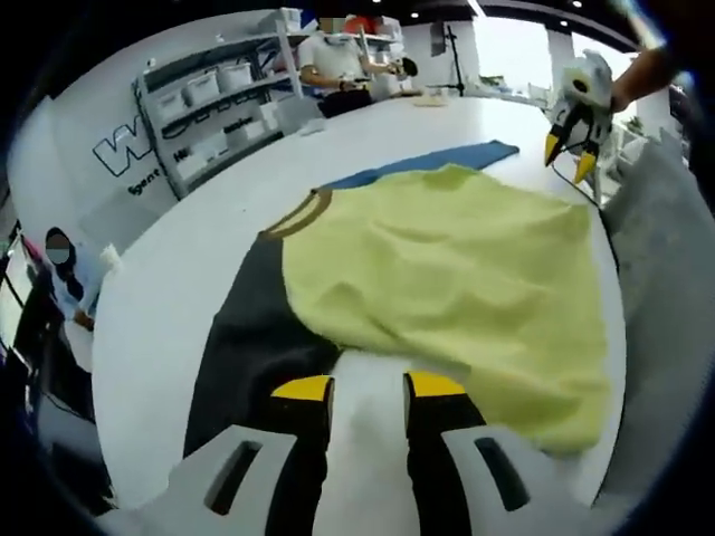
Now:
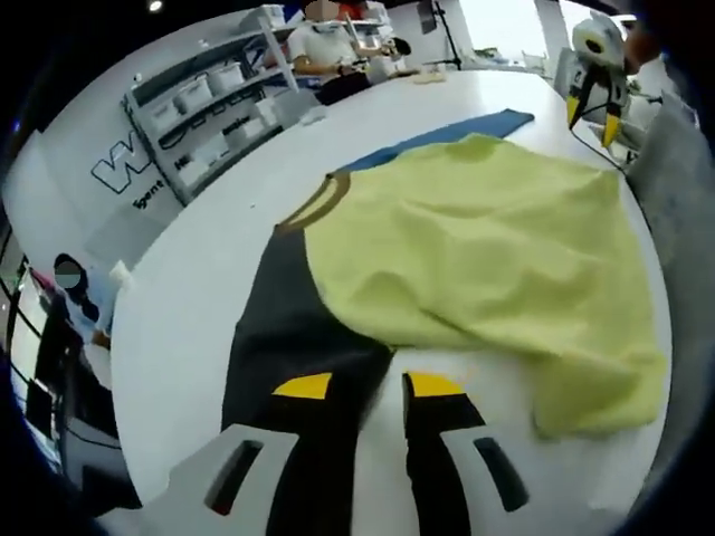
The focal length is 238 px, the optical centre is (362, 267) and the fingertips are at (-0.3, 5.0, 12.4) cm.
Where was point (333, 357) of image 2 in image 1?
[293, 352]
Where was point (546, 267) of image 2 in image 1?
[487, 292]
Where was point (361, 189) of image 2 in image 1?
[339, 207]
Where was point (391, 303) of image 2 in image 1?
[347, 310]
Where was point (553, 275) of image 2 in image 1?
[492, 300]
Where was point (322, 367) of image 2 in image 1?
[282, 360]
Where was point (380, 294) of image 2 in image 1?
[338, 302]
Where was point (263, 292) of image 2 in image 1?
[242, 289]
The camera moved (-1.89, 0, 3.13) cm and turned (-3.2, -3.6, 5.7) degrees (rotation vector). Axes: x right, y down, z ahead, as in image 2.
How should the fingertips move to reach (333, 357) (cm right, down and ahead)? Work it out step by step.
Same point in image 1: (293, 352)
Lens distortion: too large to triangulate
Depth by eye ~ 14.5 cm
Right of the camera ~ -1.9 cm
Down from the camera ~ 5.8 cm
From the fingertips = (right, down, depth) - fingertips = (-1.9, 5.8, 14.5) - (-0.3, 5.0, 12.4) = (-1.6, 0.8, 2.1) cm
Between the fingers? no
